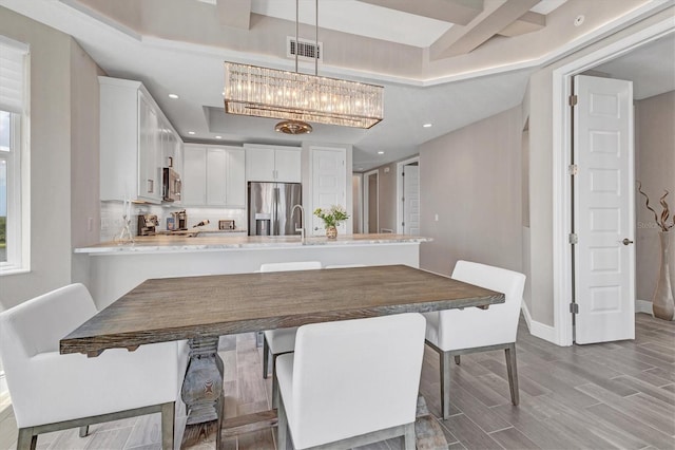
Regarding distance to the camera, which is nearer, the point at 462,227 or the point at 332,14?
the point at 332,14

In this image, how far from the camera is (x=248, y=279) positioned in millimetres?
1929

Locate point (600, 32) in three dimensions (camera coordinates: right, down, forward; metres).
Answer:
(2.01, -1.47, 2.39)

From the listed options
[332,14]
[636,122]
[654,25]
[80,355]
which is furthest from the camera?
[636,122]

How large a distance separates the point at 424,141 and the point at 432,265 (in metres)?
2.30

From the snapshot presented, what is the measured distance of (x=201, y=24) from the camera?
8.55 ft

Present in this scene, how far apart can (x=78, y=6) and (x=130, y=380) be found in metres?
2.42

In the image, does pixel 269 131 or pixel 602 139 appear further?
pixel 269 131

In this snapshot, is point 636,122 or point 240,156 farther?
point 240,156

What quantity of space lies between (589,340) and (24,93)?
490cm

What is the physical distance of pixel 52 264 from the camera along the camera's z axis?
2305 millimetres

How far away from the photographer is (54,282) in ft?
7.61

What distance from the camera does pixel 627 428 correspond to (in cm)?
170

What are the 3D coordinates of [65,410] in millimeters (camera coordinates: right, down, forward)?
(-998, 680, 1146)

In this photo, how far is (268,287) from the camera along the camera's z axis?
67.1 inches

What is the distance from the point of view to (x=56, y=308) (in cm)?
139

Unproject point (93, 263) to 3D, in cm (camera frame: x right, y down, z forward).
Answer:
(-209, 33, 267)

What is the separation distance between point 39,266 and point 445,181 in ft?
17.0

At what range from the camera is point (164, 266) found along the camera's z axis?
2.84 m

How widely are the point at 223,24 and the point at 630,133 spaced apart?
147 inches

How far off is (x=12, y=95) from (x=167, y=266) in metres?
1.61

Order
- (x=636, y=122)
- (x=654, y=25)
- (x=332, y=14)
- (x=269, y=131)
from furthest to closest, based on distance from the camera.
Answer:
(x=269, y=131) → (x=636, y=122) → (x=332, y=14) → (x=654, y=25)

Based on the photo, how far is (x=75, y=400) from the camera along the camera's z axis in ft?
3.79
